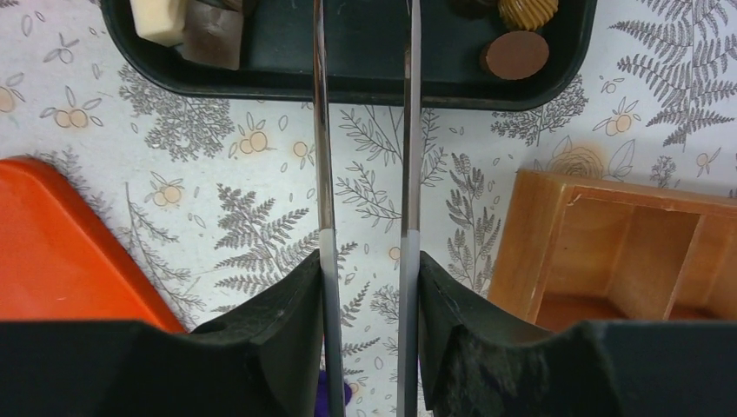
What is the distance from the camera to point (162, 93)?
203mm

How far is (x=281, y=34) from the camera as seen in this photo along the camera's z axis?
20.1 cm

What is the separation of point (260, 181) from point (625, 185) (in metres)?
0.219

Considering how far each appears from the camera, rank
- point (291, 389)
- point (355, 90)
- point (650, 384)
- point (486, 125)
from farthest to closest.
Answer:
point (486, 125) > point (355, 90) > point (291, 389) > point (650, 384)

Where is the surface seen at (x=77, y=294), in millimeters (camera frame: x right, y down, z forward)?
(-175, 48, 221)

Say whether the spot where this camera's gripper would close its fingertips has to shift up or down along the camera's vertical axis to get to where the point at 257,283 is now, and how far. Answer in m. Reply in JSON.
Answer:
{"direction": "down", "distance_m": 0.027}

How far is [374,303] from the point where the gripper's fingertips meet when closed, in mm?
110

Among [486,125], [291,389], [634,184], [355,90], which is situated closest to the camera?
[291,389]

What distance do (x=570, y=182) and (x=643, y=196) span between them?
38 mm

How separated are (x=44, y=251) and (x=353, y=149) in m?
0.185

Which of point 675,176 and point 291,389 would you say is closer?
point 291,389

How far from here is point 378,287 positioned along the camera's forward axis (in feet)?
0.815

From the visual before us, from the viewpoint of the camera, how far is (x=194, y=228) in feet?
0.738

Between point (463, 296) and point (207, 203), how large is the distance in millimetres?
176

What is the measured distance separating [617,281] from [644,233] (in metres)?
0.038

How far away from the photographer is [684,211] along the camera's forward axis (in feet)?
0.661

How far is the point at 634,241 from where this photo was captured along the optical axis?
0.807ft

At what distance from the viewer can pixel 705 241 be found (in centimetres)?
26.2

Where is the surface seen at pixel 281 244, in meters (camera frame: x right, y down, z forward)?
(-0.056, 0.020, 0.233)

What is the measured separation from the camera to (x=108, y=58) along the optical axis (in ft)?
0.643

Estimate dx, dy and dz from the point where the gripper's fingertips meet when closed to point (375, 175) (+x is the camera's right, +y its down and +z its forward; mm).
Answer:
(3, -41, 79)

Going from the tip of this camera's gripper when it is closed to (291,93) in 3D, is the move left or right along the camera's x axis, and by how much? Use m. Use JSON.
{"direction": "left", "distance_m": 0.040}

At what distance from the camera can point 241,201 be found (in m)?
0.224

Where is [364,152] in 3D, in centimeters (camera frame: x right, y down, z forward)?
(-0.4, -3.6, 22.4)

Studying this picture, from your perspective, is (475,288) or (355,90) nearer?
(355,90)

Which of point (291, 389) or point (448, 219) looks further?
point (448, 219)

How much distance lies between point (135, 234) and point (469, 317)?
0.214 m
